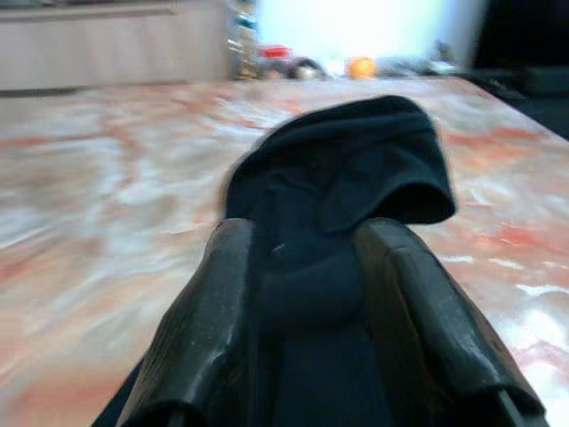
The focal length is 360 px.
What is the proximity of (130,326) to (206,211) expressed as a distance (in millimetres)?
137

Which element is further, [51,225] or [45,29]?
[45,29]

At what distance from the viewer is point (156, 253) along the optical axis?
287mm

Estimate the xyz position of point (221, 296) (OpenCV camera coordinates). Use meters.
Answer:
(-0.012, 0.014, 0.062)

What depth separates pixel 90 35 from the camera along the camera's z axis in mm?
824

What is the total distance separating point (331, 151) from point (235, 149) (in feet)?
0.830

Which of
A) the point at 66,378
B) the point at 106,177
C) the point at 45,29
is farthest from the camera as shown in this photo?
the point at 45,29

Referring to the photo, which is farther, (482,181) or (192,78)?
(192,78)

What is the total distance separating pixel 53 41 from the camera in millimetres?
832

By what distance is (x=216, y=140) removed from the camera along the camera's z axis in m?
0.499

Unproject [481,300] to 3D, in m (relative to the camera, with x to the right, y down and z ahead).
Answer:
(0.126, 0.057, 0.236)

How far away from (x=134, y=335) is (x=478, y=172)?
1.215 ft

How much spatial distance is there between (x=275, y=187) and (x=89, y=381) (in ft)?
0.525

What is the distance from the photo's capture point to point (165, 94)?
0.769 m

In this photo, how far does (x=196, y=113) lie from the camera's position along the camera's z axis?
0.621m

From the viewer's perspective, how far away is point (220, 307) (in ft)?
0.197

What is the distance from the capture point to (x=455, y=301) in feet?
0.205

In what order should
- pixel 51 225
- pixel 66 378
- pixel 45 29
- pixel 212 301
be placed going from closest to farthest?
pixel 212 301 < pixel 66 378 < pixel 51 225 < pixel 45 29

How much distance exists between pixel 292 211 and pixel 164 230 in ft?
0.434

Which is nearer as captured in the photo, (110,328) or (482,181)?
(110,328)

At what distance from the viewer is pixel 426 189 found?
0.208 meters

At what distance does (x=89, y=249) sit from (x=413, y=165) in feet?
0.848

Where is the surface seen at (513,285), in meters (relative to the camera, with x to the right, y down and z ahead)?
(0.154, 0.050, 0.247)
